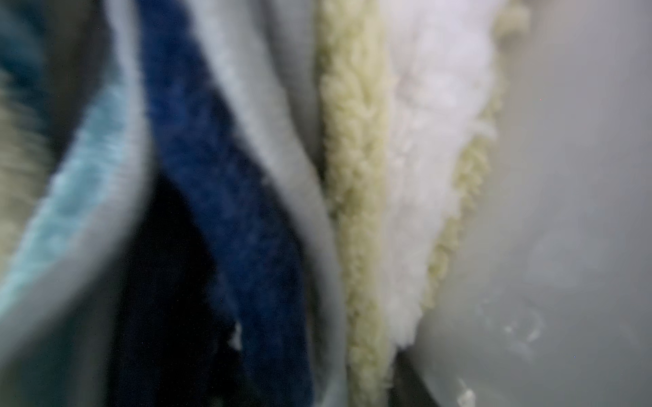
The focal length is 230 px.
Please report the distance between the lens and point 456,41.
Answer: 2.0in.
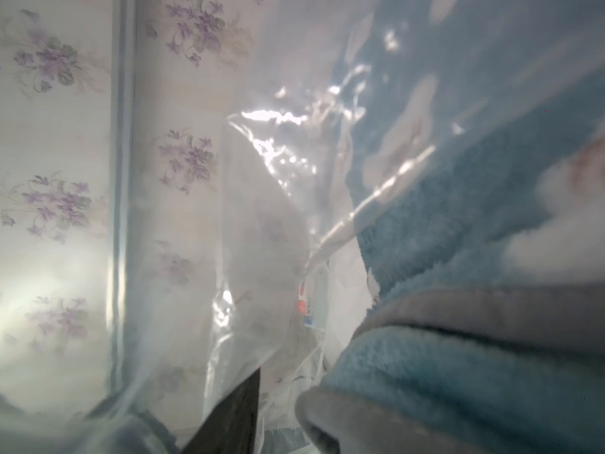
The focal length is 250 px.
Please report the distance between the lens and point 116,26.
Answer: 16.5in.
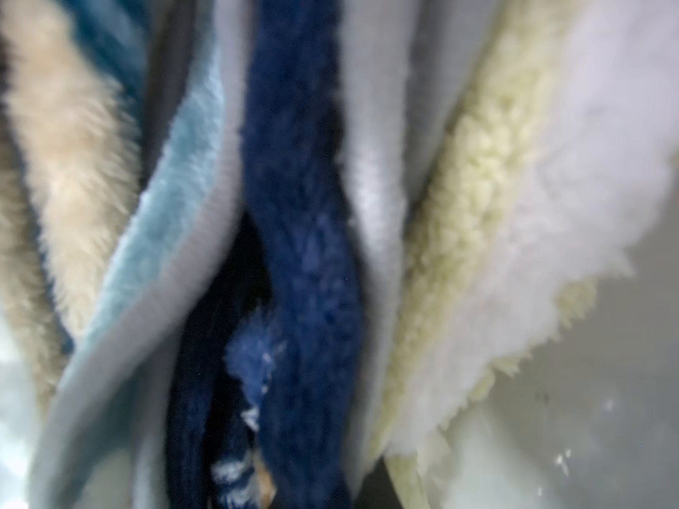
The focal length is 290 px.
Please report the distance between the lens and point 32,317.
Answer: 2.4in.
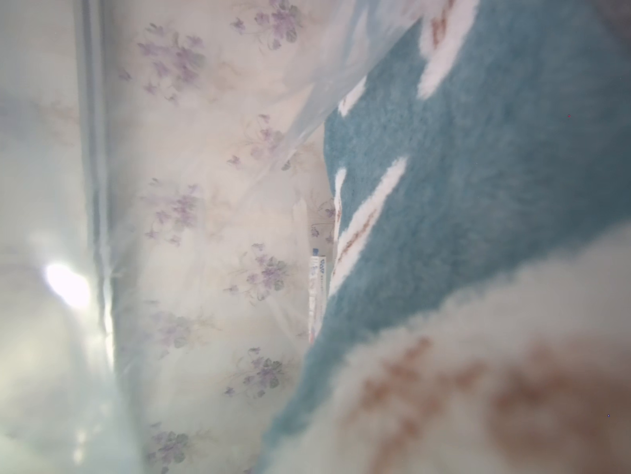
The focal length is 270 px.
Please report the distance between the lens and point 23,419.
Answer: 18.2in.
